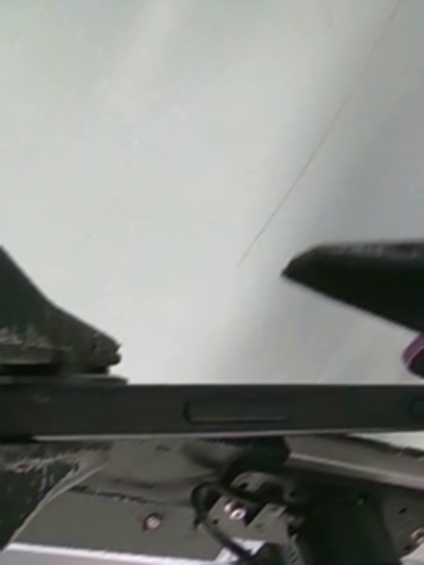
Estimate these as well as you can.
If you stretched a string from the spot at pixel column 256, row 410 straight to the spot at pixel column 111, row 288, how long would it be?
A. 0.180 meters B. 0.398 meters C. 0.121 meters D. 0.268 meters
D
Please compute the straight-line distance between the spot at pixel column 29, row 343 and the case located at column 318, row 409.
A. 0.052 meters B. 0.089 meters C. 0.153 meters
A
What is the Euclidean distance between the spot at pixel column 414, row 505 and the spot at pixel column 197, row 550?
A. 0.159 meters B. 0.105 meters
A
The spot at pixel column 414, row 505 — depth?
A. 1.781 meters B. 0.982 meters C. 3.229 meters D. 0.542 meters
D
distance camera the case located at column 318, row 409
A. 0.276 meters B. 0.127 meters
B
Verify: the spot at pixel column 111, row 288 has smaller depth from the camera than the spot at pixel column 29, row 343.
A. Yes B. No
B
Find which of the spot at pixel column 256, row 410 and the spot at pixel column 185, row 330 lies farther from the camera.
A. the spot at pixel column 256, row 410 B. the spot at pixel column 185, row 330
B
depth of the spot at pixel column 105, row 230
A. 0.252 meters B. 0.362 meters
B
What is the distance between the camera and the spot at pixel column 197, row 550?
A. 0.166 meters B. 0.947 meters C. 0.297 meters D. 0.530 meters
D
